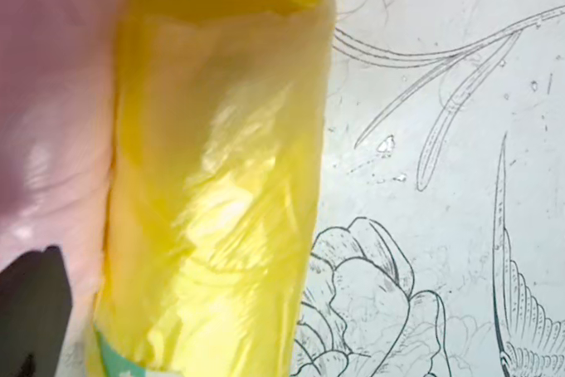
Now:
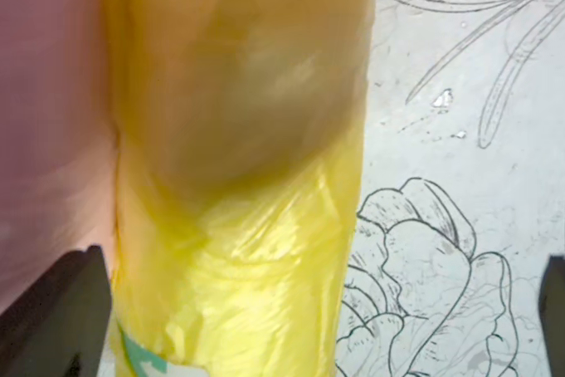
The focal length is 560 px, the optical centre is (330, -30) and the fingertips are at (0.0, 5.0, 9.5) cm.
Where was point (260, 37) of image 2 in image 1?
[245, 74]
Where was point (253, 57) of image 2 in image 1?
[238, 90]
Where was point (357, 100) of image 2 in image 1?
[317, 136]
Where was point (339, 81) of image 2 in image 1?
[306, 113]
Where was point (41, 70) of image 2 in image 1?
[62, 97]
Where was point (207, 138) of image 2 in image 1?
[196, 158]
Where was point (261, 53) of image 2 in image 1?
[245, 87]
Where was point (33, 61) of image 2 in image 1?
[57, 89]
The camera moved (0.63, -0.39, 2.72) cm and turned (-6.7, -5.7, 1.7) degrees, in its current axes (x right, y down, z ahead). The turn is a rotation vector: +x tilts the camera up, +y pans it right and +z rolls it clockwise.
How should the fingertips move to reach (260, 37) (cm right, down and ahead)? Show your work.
Match in image 1: (245, 74)
Lens distortion: small
Without the rotation = (245, 74) rotated by (6.7, 5.7, -1.7) degrees = (304, 8)
Parallax in x = 304 − 260 = 44 px
Pixels from centre = 304 − 330 = -26 px
Depth = (focal length × move right − pixels from centre × move ahead) ÷ parallax = (560 × 0.63 − (-26) × 2.72) ÷ 44 = (352.8 − (-70.72)) ÷ 44 = 423.52 ÷ 44 = 9.6 cm
Right of the camera = (x − centre x) × depth ÷ focal length = (260 − 330) × 9.6 ÷ 560 = -1.2 cm
Down from the camera = (y − centre y) × depth ÷ focal length = (37 − (-30)) × 9.6 ÷ 560 = 1.1 cm
Offset = (right, down, depth) − fingertips = (-1.2, 1.1, 9.6) − (0.0, 5.0, 9.5) = (-1.2, -3.9, 0.1) cm
Between the fingers? no
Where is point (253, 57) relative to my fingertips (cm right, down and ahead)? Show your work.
Match in image 1: (238, 90)
Lens distortion: small
Without the rotation = (238, 90) rotated by (6.7, 5.7, -1.7) degrees = (298, 24)
Parallax in x = 298 − 253 = 45 px
Pixels from centre = 298 − 330 = -32 px
Depth = (focal length × move right − pixels from centre × move ahead) ÷ parallax = (560 × 0.63 − (-32) × 2.72) ÷ 45 = (352.8 − (-87.04)) ÷ 45 = 439.84 ÷ 45 = 9.8 cm
Right of the camera = (x − centre x) × depth ÷ focal length = (253 − 330) × 9.8 ÷ 560 = -1.3 cm
Down from the camera = (y − centre y) × depth ÷ focal length = (57 − (-30)) × 9.8 ÷ 560 = 1.5 cm
Offset = (right, down, depth) − fingertips = (-1.3, 1.5, 9.8) − (0.0, 5.0, 9.5) = (-1.3, -3.5, 0.3) cm
Between the fingers? no
